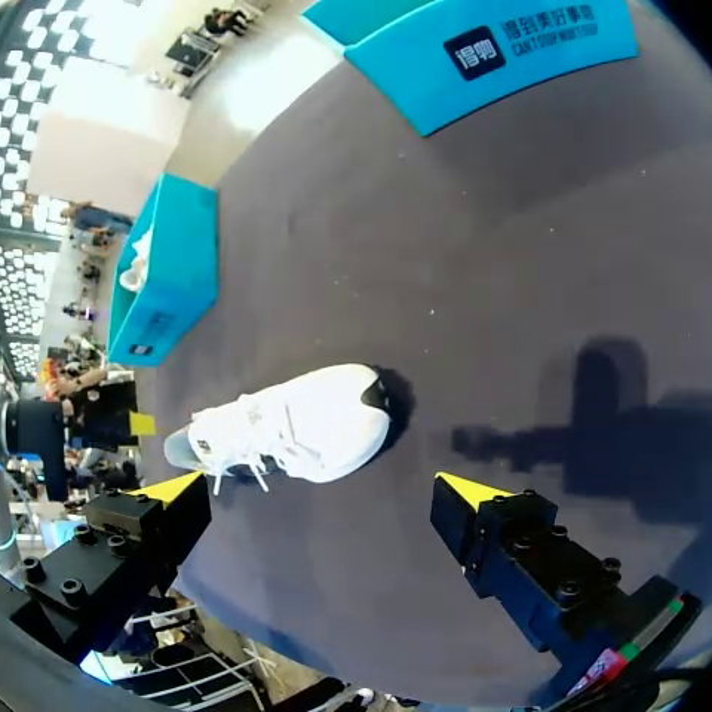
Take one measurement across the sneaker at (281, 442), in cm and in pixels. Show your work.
True size ~ 8.8 cm
Opposite edges: (263, 388), (293, 477)
Apparent size = sqrt((293 - 263)**2 + (477 - 388)**2) = 94 px
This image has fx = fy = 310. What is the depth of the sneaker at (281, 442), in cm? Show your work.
Distance = focal length * true size / apparent size = 310 * 8.8 / 94 = 29.0 cm
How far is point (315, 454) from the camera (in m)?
0.262
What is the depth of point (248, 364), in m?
0.442
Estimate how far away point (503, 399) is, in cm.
21.4
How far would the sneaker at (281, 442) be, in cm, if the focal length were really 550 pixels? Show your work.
Distance = focal length * true size / apparent size = 550 * 8.8 / 94 = 51.5 cm
